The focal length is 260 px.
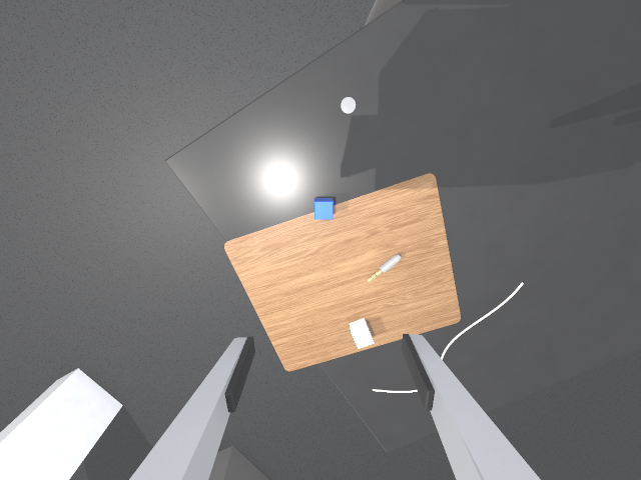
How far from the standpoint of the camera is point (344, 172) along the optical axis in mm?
392

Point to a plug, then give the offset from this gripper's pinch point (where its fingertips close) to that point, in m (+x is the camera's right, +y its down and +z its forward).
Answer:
[386,266], offset (0.105, 0.001, 0.323)

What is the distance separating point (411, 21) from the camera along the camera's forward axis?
1.089 feet

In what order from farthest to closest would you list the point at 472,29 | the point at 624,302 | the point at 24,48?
1. the point at 24,48
2. the point at 624,302
3. the point at 472,29

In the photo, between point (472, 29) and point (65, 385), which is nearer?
point (472, 29)

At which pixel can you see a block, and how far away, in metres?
(324, 208), 0.381 metres

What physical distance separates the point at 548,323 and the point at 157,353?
160.1 cm

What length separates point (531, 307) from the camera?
1.593 ft

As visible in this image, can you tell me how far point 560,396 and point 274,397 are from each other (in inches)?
66.77

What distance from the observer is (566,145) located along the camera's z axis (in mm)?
390

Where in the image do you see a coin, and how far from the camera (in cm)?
(348, 105), 36.0 cm

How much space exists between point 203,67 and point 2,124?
0.79 meters

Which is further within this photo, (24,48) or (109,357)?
(109,357)

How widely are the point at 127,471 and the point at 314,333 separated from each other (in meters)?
2.13

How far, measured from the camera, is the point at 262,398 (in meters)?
1.50

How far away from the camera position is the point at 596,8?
0.33 meters

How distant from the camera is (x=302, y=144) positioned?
376mm

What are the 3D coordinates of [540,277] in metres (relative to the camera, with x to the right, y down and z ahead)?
(0.387, 0.066, 0.465)

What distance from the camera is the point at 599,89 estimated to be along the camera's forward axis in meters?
0.37

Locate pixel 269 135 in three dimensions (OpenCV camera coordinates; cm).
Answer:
(-7.1, -14.7, 37.1)
